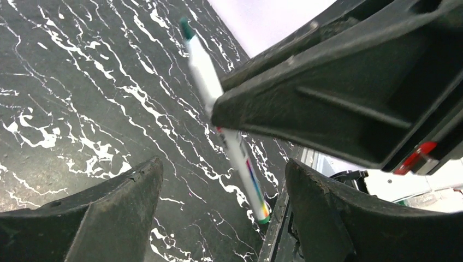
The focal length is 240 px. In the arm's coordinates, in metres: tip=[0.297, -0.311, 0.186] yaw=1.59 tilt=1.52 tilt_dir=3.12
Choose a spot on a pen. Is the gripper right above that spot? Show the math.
Pen: at (200, 62)
Going straight down, the gripper lands at: (223, 161)
Gap right in the picture ≈ -0.058 m
Gap up in the picture ≈ -0.002 m
Picture right, in the arm's axes = (cos(yaw), sin(yaw)) = (cos(1.59), sin(1.59)) = (-0.019, 1.000)
Picture up, in the arm's axes = (-sin(yaw), cos(yaw)) = (-1.000, -0.019)
Move = gap right × picture right + gap up × picture up = -0.058 × (-0.019, 1.000) + (-0.002) × (-1.000, -0.019) = (0.003, -0.058) m
Goal = tip + move = (0.297, -0.311) + (0.003, -0.058) = (0.300, -0.369) m
Length of the move = √(0.003² + (-0.058)²) = 0.058 m
Lined up (within 0.02 m)? 0.058 ≥ 0.02, so no
